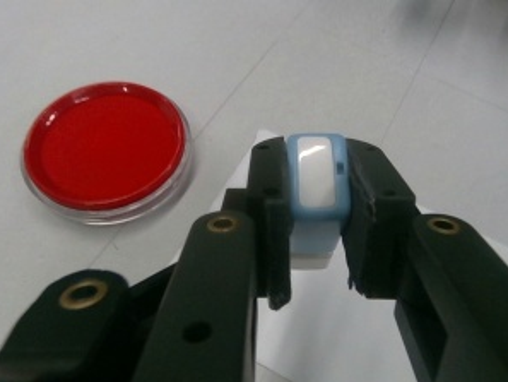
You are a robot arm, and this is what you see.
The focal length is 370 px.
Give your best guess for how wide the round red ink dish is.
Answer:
0.076 m
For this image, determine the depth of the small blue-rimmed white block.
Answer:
0.105 m
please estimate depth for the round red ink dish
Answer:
0.178 m
